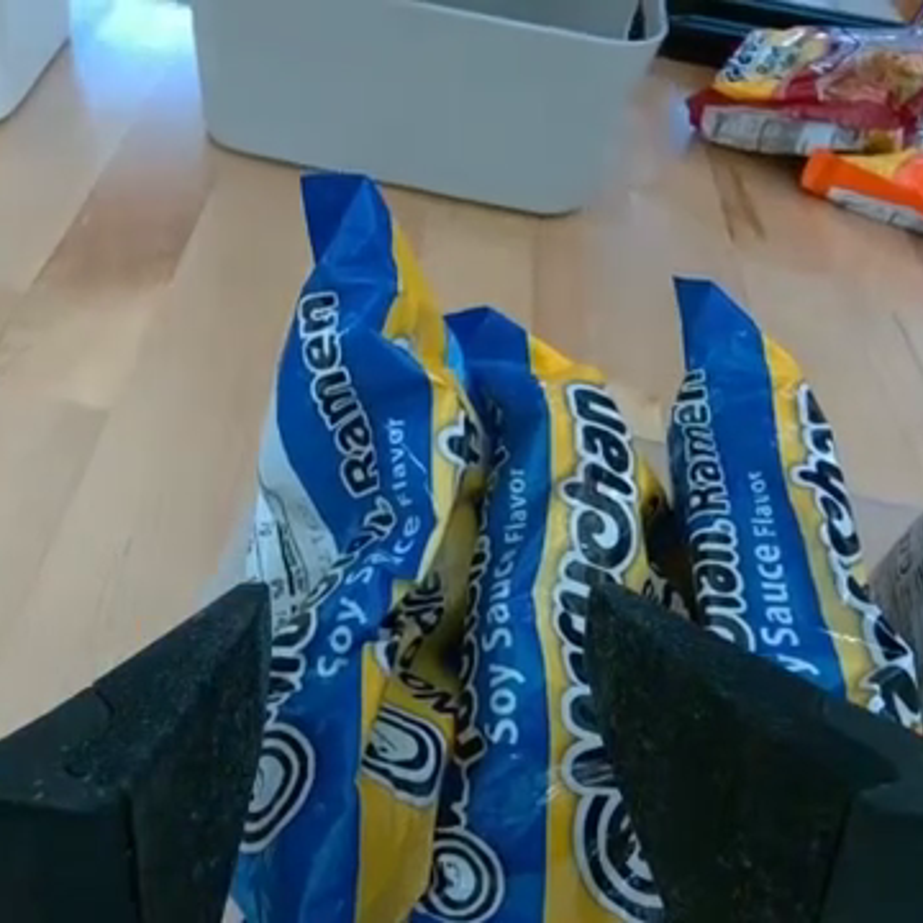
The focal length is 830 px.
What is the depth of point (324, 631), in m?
0.12
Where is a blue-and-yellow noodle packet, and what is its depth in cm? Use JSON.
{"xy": [783, 598], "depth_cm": 13.7}
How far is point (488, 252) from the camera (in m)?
0.35
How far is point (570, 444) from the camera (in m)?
0.15
